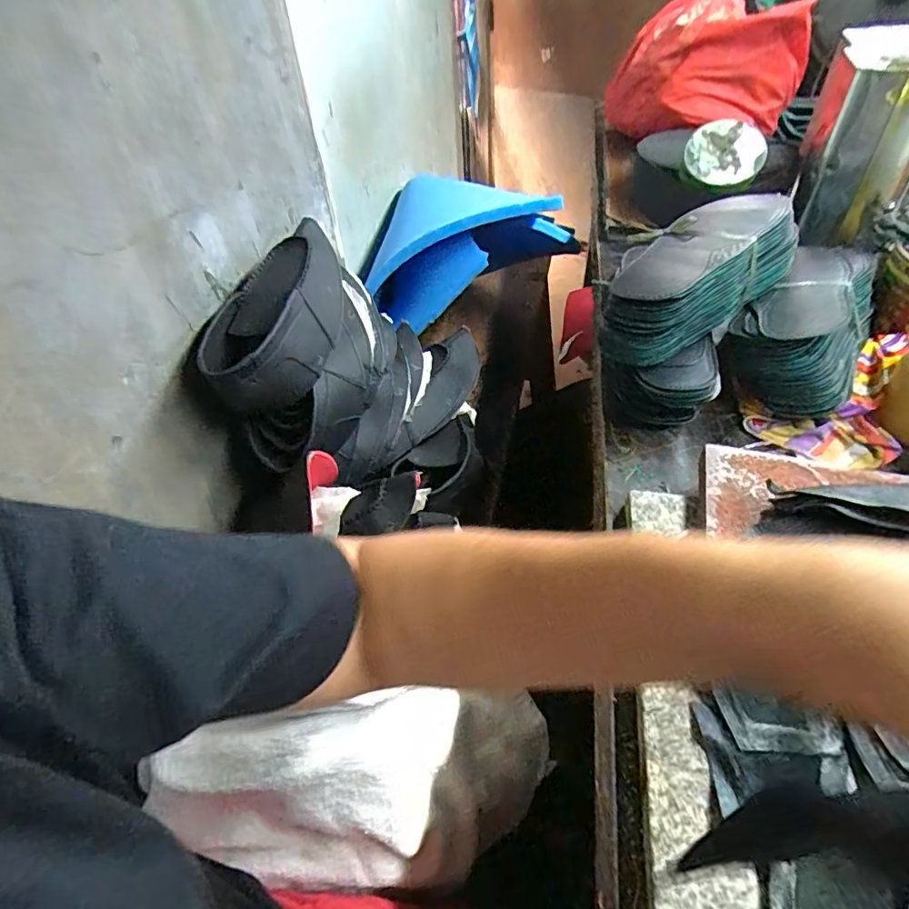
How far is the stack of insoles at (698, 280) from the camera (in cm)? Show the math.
Edges: (600, 344), (793, 209)
Physical size ≈ 23.7 cm
Size in the image = √((793 − 600)² + (344 − 209)²) = 236 px
Focal length ≈ 520 px
Distance = focal length × physical size / size in the image = 520 × 23.7 / 236 = 52.2 cm
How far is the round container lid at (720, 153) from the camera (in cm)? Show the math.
Edges: (683, 153), (767, 153)
Physical size ≈ 11.7 cm
Size in the image = 767 − 683 = 84 px
Distance = focal length × physical size / size in the image = 520 × 11.7 / 84 = 72.4 cm
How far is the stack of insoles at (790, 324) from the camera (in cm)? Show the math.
Edges: (800, 246), (800, 419)
Physical size ≈ 18.0 cm
Size in the image = 419 − 246 = 173 px
Distance = focal length × physical size / size in the image = 520 × 18.0 / 173 = 54.1 cm
